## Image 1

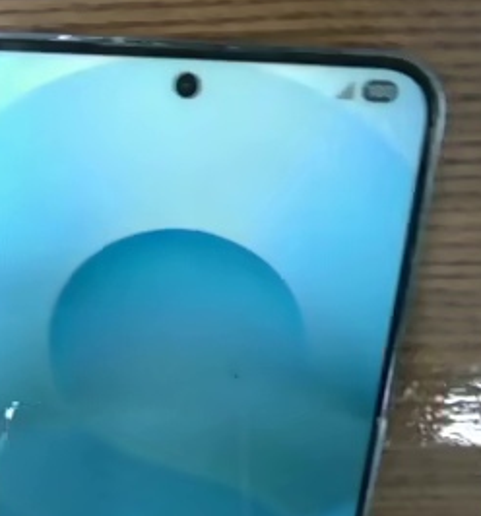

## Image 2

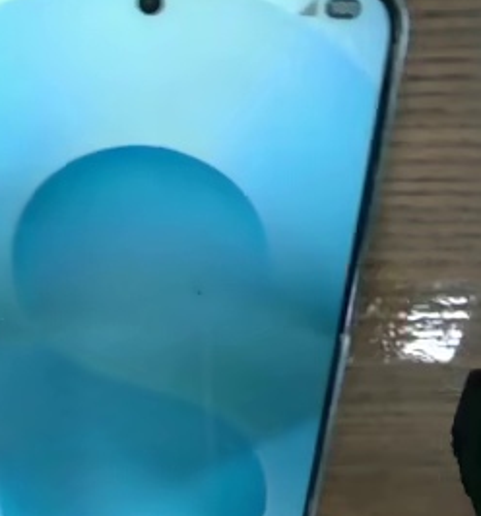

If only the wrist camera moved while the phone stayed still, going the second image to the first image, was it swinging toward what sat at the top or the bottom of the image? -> the top
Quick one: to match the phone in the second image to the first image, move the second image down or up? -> down
